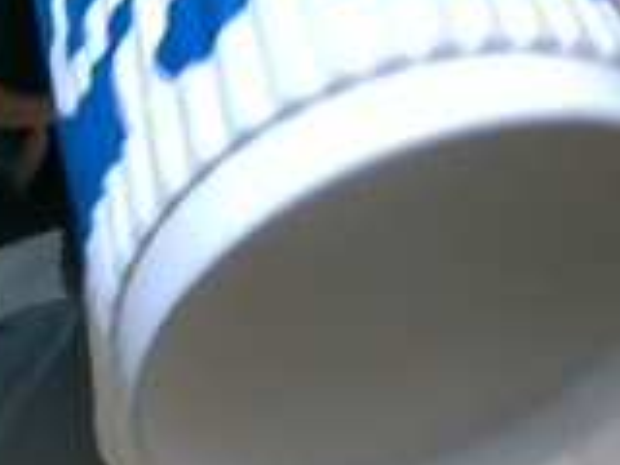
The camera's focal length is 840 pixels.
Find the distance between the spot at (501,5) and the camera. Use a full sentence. The z-distance from the camera to the spot at (501,5) is 2.8 in.
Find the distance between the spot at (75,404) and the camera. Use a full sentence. The z-distance from the camera to the spot at (75,404) is 3.5 in.
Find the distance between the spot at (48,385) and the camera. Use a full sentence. The z-distance from the camera to the spot at (48,385) is 3.3 in.
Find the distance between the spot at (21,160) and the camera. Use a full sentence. The z-distance from the camera to the spot at (21,160) is 14.2 in.
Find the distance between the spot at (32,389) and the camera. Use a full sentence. The z-distance from the camera to the spot at (32,389) is 3.1 in.
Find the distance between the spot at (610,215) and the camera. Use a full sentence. The z-distance from the camera to the spot at (610,215) is 3.1 in.
